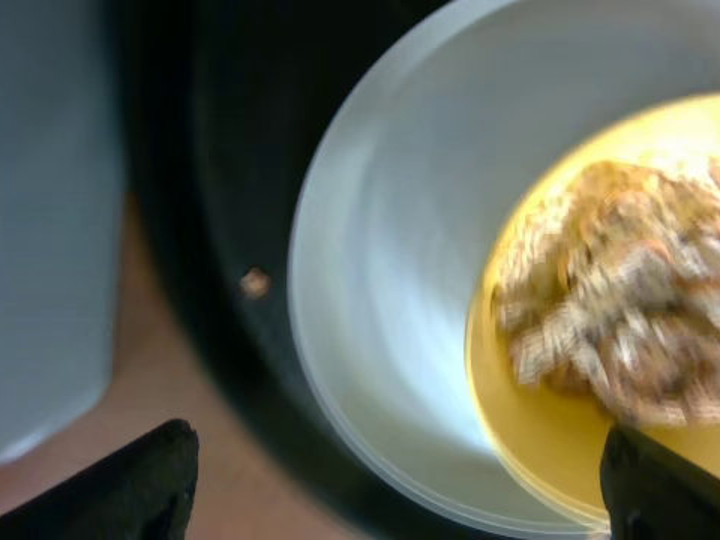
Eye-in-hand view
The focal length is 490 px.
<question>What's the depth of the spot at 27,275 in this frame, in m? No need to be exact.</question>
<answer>I'd say 0.15 metres.</answer>
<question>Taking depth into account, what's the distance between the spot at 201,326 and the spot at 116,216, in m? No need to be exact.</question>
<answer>About 0.05 metres, straight-line.</answer>
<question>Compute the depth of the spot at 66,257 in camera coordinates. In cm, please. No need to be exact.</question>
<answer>Close to 17 centimetres.</answer>
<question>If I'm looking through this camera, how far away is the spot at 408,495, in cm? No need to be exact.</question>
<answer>Approximately 18 centimetres.</answer>
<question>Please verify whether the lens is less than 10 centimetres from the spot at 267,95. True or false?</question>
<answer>False</answer>
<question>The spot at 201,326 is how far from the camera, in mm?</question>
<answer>I'd say 179 millimetres.</answer>
